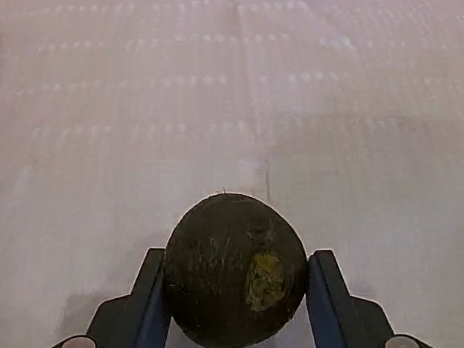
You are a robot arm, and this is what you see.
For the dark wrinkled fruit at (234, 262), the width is 3.6cm.
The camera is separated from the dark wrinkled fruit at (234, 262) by 9.8cm.
